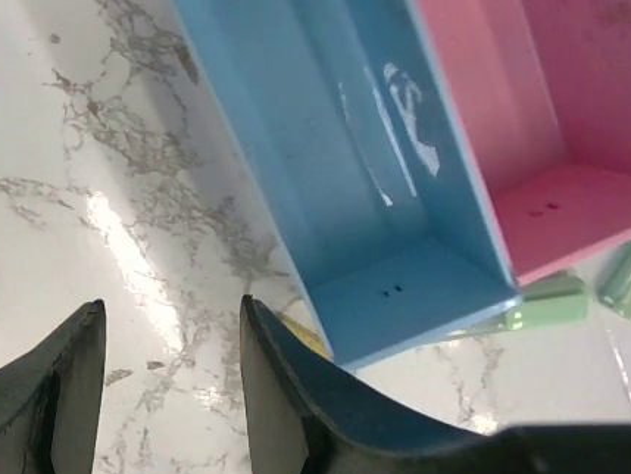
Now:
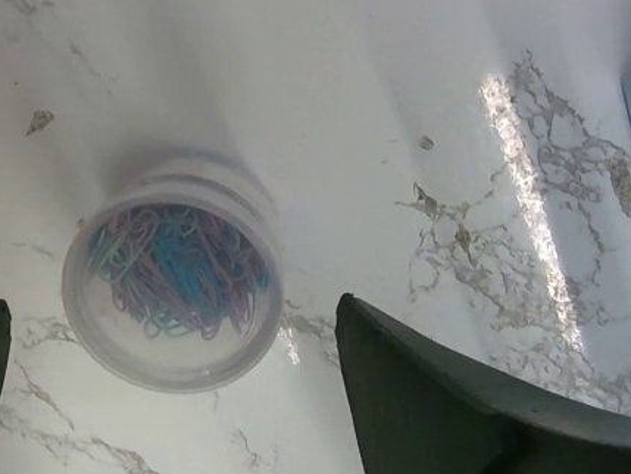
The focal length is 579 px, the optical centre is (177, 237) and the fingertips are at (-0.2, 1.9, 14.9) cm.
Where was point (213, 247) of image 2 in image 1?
out of view
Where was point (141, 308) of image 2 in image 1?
out of view
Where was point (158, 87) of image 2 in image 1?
out of view
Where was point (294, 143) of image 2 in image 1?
out of view
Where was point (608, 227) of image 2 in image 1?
[185, 93]
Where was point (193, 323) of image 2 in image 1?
out of view
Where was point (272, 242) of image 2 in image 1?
out of view
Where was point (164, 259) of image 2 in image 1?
out of view
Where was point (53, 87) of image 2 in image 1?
out of view
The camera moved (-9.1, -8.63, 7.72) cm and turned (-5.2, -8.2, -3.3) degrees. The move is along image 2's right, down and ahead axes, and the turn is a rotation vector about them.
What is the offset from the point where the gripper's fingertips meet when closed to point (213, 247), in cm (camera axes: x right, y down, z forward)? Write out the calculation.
Same point in image 1: out of view, so can't triangulate
Depth by eye ~ 16.9 cm
Right of the camera = (x - centre x) * depth / focal length = (213 - 177) * 16.9 / 579 = 1.1 cm
Down from the camera = (y - centre y) * depth / focal length = (247 - 237) * 16.9 / 579 = 0.3 cm
From the fingertips = (right, down, depth) - fingertips = (1.1, 0.3, 16.9) - (-0.2, 1.9, 14.9) = (1.3, -1.6, 2.0) cm
Would the fingertips close on that exact spot? no
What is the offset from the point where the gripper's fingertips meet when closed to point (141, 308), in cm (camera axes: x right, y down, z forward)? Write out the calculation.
Same point in image 1: out of view, so can't triangulate
Depth by eye ~ 17.6 cm
Right of the camera = (x - centre x) * depth / focal length = (141 - 177) * 17.6 / 579 = -1.1 cm
Down from the camera = (y - centre y) * depth / focal length = (308 - 237) * 17.6 / 579 = 2.2 cm
From the fingertips = (right, down, depth) - fingertips = (-1.1, 2.2, 17.6) - (-0.2, 1.9, 14.9) = (-0.9, 0.3, 2.7) cm
Would the fingertips close on that exact spot? no
